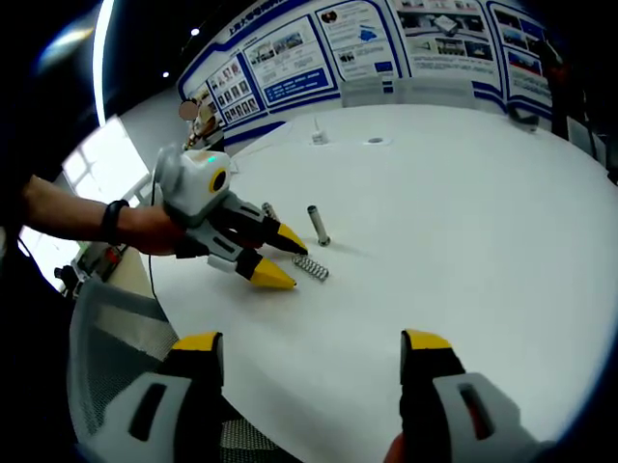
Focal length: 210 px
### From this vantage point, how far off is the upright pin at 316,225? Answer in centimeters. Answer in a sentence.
The z-distance from the camera to the upright pin at 316,225 is 24.7cm.

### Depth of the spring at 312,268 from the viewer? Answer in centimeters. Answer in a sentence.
The distance from the camera to the spring at 312,268 is 23.9cm.

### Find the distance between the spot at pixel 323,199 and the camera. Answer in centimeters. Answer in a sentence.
By my estimate, the spot at pixel 323,199 is 34.6cm from the camera.

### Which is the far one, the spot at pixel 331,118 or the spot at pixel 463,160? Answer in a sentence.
Out of the spot at pixel 331,118 and the spot at pixel 463,160, the one further from the camera is the spot at pixel 331,118.

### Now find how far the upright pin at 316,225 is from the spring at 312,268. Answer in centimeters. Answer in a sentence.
Measured in 3D, the distance from the spring at 312,268 to the upright pin at 316,225 is 5.3cm.

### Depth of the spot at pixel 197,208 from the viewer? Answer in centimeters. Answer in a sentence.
The depth of the spot at pixel 197,208 is 17.3cm.

